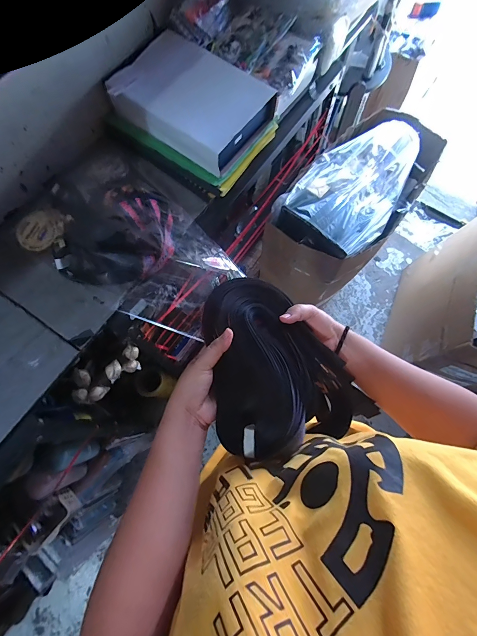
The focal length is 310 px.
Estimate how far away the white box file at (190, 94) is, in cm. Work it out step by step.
Opposite edges: (128, 65), (251, 142)
True span ≈ 31.5 cm
Span in the image = √((251 − 128)² + (142 − 65)²) = 145 px
Depth = focal length × true span / span in the image = 310 × 31.5 / 145 = 67.3 cm
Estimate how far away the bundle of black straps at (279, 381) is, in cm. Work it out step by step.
Opposite edges: (222, 283), (338, 439)
True span ≈ 24.7 cm
Span in the image = √((338 − 222)² + (439 − 283)²) = 194 px
Depth = focal length × true span / span in the image = 310 × 24.7 / 194 = 39.5 cm
